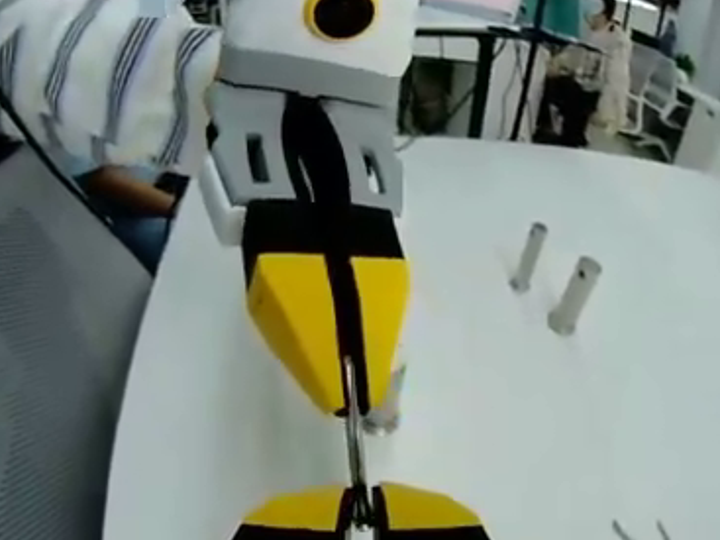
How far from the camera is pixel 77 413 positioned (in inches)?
8.41

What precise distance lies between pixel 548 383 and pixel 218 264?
284 millimetres

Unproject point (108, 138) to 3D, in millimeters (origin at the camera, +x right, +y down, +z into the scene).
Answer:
(-171, -94, 238)

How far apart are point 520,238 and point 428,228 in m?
0.097

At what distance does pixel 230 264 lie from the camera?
1.147 ft

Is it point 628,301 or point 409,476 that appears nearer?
point 409,476

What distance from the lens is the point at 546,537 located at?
18.1 cm

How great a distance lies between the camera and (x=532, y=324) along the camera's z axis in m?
0.309

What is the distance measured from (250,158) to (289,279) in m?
0.054

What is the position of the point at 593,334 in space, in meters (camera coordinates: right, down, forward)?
(0.195, 0.050, 0.303)

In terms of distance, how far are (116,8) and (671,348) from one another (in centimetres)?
51.1

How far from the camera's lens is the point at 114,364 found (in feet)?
0.866

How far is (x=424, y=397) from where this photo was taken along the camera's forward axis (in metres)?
0.255

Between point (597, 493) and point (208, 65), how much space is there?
1.157 feet

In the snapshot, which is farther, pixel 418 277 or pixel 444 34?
pixel 444 34

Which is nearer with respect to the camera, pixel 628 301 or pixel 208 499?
pixel 208 499

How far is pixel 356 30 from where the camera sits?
136 mm

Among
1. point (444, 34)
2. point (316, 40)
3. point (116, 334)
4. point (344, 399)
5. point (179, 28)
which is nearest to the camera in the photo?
point (344, 399)

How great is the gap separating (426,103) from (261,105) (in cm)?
234.8

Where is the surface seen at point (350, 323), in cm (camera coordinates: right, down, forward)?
(-0.3, 1.6, 12.2)

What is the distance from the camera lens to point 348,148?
0.517ft

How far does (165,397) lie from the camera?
0.796 feet

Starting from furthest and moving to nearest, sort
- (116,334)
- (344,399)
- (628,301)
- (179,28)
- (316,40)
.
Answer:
(628,301) → (116,334) → (179,28) → (316,40) → (344,399)
